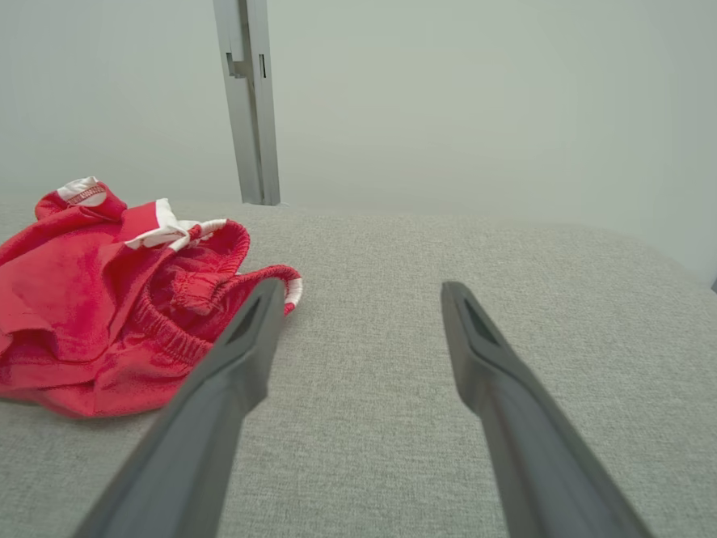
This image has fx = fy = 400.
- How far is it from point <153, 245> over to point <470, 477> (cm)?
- 20.7 centimetres
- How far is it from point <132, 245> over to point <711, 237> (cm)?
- 101.2 centimetres
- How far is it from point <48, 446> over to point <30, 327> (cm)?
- 6.6 centimetres
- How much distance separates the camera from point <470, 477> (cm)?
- 19.9 centimetres.
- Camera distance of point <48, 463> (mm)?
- Around 193 millimetres.
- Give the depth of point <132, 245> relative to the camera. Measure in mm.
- That's 215 millimetres.
